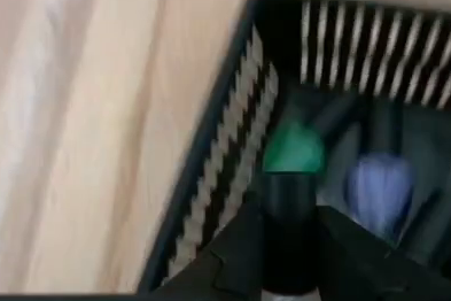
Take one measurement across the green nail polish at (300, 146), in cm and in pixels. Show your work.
Actual size ≈ 2.6 cm
Edges: (266, 146), (323, 146)
Size in the image = 323 - 266 = 57 px
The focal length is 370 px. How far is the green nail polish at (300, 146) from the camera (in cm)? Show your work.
Depth = focal length * actual size / size in the image = 370 * 2.6 / 57 = 16.9 cm
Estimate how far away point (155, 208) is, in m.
0.18
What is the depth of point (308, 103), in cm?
17.7
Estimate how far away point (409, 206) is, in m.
0.15
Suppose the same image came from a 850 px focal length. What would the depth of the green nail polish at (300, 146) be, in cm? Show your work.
Depth = focal length * actual size / size in the image = 850 * 2.6 / 57 = 38.8 cm
